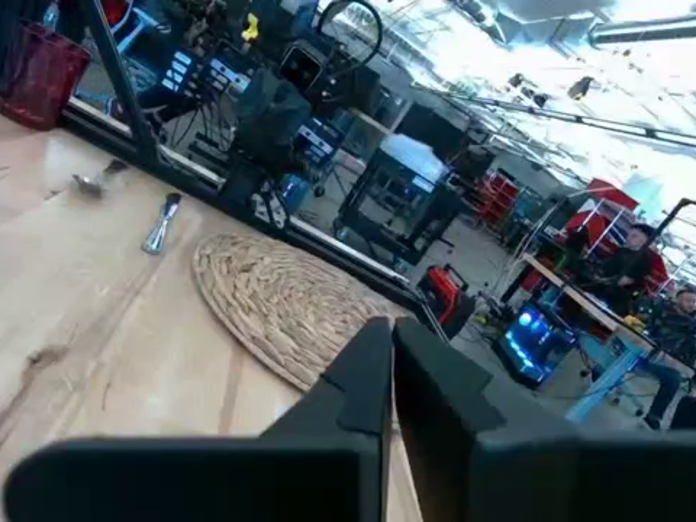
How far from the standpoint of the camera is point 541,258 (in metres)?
3.32

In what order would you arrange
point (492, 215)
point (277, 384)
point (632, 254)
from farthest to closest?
point (492, 215)
point (632, 254)
point (277, 384)

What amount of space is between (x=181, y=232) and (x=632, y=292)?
315.5 centimetres

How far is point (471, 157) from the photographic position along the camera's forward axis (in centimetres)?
392.6

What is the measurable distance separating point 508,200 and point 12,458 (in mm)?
3944

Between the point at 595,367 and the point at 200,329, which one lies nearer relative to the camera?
the point at 200,329

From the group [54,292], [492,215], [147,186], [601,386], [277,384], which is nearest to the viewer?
[54,292]

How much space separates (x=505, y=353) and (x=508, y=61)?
255.2cm

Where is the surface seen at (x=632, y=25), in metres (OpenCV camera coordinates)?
(2.037, -1.685, 3.369)

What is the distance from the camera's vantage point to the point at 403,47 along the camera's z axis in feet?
12.92

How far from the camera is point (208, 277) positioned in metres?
0.48

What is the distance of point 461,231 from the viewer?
3.79 meters

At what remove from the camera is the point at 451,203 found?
3.36m

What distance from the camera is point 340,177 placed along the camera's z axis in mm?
3351

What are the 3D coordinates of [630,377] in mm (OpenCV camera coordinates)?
(1600, 662, 2675)

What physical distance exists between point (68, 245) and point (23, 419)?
0.647ft

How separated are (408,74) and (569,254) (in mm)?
1961

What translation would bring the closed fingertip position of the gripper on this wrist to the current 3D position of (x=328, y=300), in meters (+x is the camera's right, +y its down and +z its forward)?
(-0.034, 0.031, 0.487)

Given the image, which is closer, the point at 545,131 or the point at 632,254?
the point at 632,254

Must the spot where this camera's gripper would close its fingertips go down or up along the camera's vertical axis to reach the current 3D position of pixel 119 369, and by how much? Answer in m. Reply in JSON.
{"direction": "down", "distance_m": 0.054}

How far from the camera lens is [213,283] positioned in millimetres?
470

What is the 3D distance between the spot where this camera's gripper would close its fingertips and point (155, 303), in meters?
0.34

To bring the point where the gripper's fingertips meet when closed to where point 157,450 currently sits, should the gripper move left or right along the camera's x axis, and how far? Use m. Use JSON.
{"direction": "left", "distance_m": 0.024}

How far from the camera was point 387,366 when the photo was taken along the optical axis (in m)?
0.08

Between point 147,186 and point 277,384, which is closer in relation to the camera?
point 277,384

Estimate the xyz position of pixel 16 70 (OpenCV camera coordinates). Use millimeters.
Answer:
(-400, -231, 563)

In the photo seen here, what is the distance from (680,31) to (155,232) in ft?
12.58
